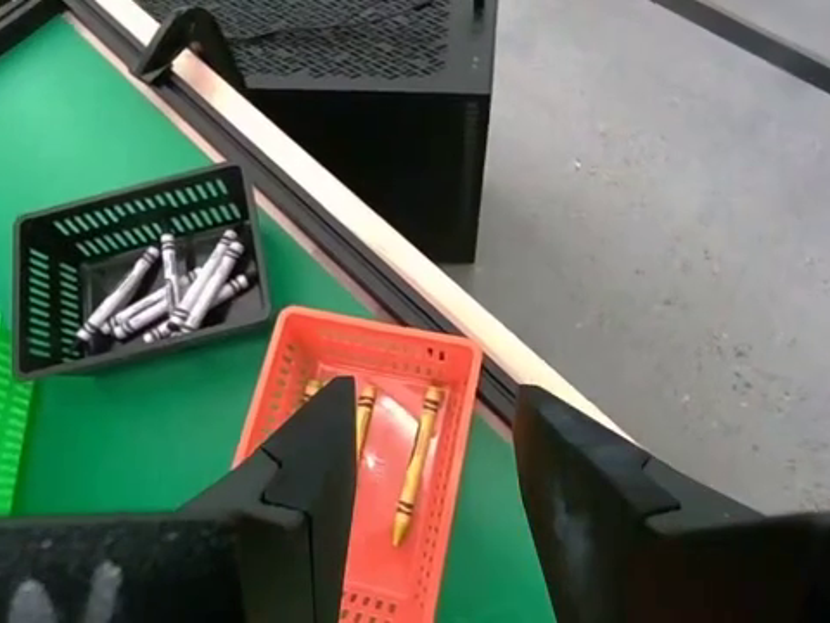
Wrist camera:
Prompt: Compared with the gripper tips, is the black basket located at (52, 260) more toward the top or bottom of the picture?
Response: The black basket located at (52, 260) is nearer the top of the picture than the gripper tips.

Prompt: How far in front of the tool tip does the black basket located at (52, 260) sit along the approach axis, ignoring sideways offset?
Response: That'd be 26.4 cm.

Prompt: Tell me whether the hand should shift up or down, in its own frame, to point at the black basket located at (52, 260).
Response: For pointing at the black basket located at (52, 260), the required vertical shift in the gripper's own frame is down.

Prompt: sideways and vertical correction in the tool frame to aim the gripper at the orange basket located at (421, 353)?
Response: You'd move 0.9 cm to the right and 7.5 cm down.

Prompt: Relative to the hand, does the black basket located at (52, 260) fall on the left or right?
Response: Going by the photo, left.

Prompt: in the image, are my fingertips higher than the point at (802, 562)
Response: Yes.

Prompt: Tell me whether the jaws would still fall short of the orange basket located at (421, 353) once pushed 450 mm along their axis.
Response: No.

